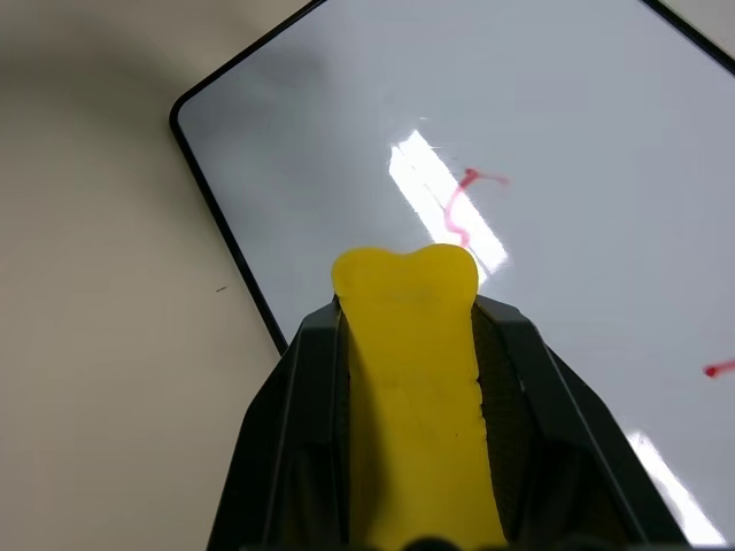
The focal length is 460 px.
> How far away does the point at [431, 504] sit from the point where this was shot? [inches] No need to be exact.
It's roughly 3 inches from the lens.
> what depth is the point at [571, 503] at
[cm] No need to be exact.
Depth: 6 centimeters.
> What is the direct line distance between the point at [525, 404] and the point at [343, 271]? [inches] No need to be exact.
They're about 2 inches apart.
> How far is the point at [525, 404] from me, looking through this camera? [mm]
Depth: 65 millimeters.
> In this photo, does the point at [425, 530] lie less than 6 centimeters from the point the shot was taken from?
No.
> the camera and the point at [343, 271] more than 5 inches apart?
No.
